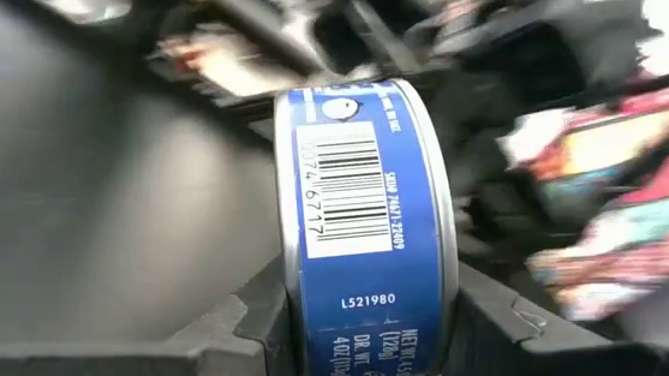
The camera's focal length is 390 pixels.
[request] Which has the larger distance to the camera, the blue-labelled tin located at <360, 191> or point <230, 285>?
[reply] Point <230, 285>
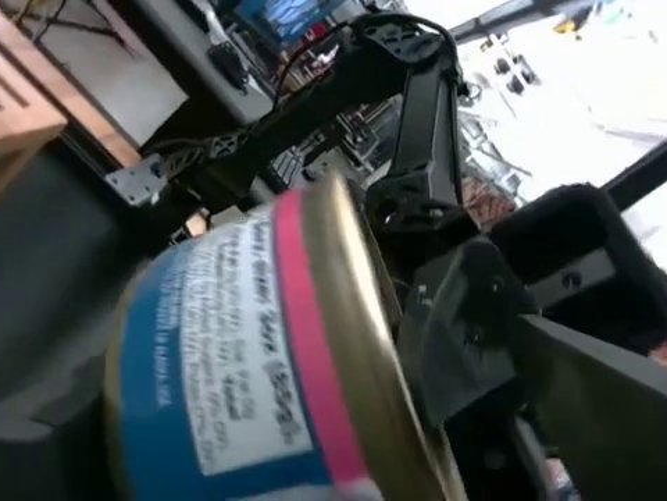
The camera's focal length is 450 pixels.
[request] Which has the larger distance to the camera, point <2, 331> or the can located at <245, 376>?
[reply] Point <2, 331>
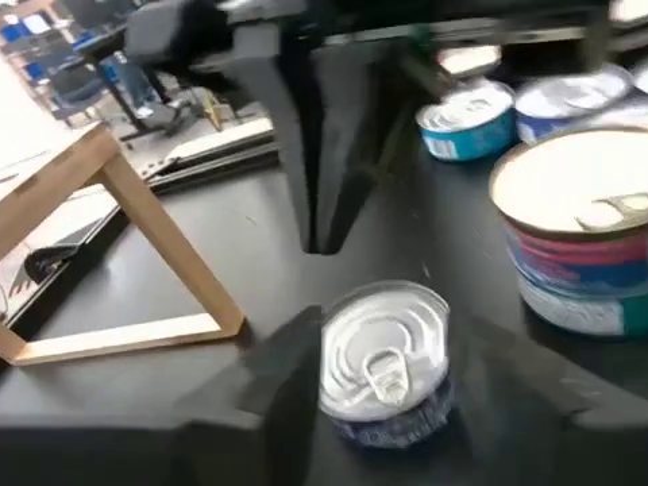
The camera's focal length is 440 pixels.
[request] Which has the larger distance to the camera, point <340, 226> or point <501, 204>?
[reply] Point <501, 204>
